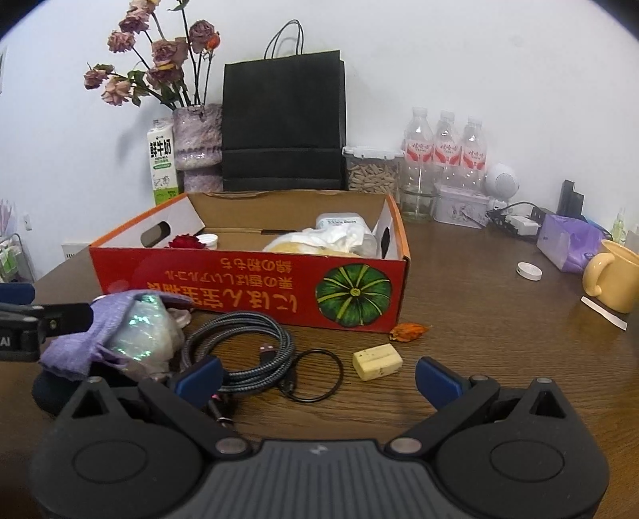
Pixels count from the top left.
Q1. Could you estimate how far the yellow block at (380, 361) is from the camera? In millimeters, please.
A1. 206 mm.

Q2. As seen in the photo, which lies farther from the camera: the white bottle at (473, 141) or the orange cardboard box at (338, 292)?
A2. The white bottle, it's more distant.

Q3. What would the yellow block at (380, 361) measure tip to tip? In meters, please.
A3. Estimated 0.035 m.

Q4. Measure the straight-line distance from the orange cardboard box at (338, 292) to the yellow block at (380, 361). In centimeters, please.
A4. Estimated: 6.3 cm.

